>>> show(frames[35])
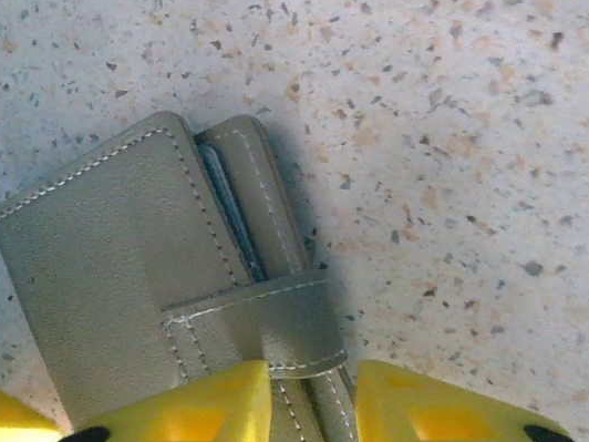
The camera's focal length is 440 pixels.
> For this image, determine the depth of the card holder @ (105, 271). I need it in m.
0.106 m
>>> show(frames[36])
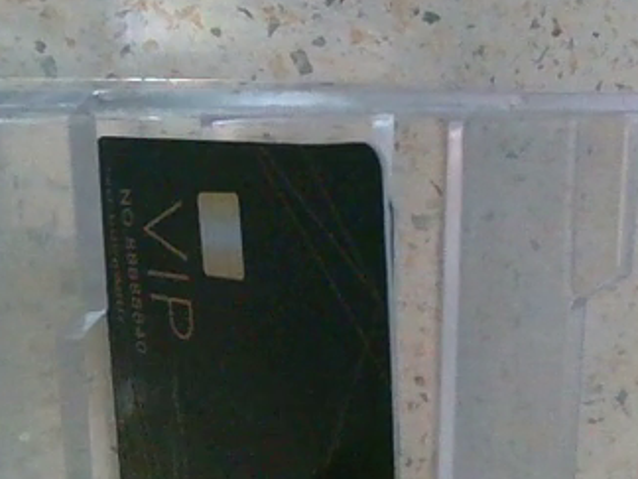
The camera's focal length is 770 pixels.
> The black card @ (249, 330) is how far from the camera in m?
0.093 m
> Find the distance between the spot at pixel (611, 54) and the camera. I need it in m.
0.167 m
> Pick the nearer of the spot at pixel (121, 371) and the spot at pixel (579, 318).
the spot at pixel (121, 371)
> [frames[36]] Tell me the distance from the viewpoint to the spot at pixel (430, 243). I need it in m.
0.154 m
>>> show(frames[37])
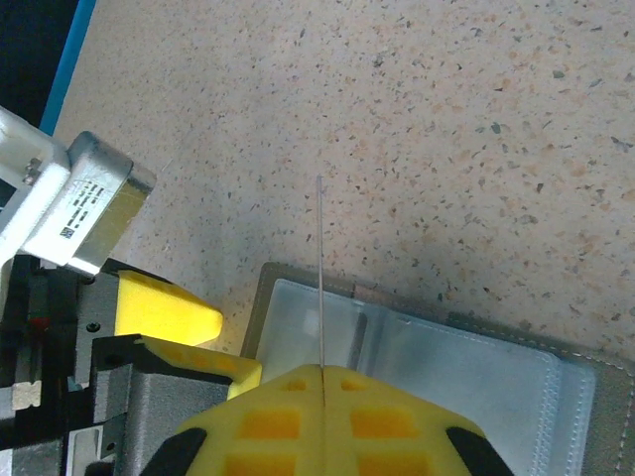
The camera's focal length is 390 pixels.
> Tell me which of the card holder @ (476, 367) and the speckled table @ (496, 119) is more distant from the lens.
the speckled table
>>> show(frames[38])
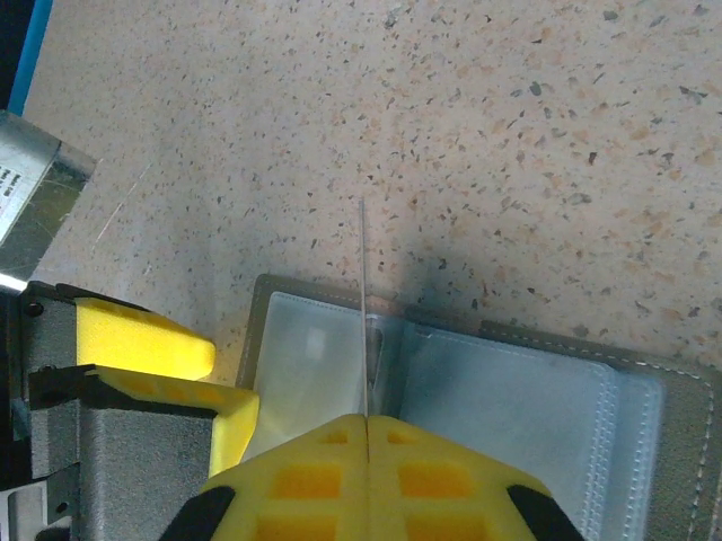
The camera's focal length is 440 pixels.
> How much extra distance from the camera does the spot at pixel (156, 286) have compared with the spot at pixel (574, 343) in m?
0.130 m
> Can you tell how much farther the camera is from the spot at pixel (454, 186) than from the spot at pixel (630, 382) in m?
0.038 m
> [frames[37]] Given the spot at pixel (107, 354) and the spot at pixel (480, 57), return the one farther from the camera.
the spot at pixel (480, 57)
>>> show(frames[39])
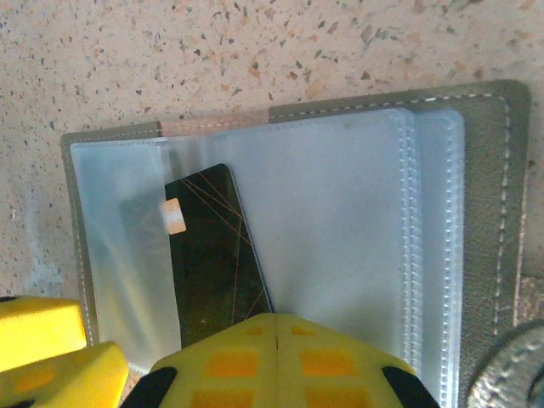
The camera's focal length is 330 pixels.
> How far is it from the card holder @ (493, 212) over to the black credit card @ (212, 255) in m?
0.077 m
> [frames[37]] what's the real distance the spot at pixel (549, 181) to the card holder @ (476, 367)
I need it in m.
0.069 m
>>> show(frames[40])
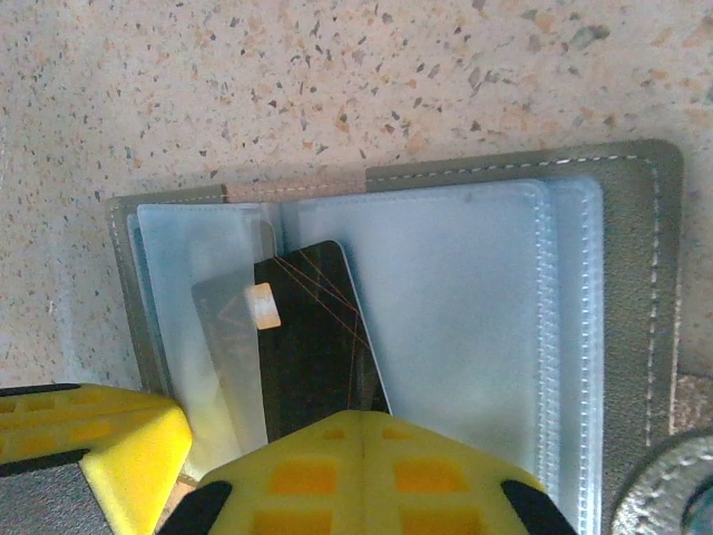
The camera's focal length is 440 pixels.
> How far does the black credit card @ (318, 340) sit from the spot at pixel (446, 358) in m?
0.033 m
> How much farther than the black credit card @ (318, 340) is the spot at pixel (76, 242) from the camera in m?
0.070 m
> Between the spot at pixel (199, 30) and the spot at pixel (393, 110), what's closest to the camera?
the spot at pixel (393, 110)
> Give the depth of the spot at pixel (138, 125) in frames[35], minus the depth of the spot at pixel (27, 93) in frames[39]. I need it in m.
-0.060 m
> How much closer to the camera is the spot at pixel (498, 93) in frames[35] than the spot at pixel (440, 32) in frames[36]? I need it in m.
0.057 m
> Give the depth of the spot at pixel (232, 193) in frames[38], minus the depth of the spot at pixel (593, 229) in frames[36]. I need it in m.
0.047 m
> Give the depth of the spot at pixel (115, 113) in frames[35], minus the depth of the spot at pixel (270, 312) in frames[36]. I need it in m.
0.028 m
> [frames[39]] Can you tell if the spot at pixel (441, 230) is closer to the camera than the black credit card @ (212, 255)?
yes
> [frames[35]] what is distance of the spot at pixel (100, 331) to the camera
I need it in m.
0.110 m
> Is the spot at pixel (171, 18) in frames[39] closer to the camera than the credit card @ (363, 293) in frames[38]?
yes
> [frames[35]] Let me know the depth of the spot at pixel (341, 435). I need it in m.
0.101 m
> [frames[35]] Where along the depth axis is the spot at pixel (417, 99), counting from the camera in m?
0.096 m
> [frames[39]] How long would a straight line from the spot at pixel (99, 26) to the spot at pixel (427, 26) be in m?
0.120 m
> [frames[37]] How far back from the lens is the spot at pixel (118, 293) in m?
0.188 m
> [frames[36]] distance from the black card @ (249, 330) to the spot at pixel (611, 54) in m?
0.115 m
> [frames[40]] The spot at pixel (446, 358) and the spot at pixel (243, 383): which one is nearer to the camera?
the spot at pixel (446, 358)
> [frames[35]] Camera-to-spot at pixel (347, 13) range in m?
0.098 m
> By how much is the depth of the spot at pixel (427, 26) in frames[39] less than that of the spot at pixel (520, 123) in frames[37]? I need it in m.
0.070 m
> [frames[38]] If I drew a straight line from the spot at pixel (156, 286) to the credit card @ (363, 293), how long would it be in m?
0.147 m
